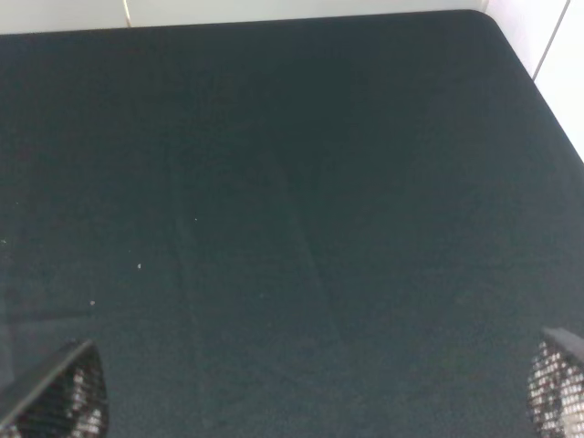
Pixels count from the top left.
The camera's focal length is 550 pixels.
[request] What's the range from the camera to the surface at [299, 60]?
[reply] 23.7 inches.
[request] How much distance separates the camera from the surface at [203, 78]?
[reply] 22.8 inches.
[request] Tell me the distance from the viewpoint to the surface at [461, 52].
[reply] 24.3 inches.
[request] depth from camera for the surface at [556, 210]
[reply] 19.1 inches.
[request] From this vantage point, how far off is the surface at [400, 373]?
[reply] 15.3 inches.
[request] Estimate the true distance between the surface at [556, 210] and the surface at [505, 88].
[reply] 6.3 inches.
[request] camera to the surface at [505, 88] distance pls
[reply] 22.9 inches.
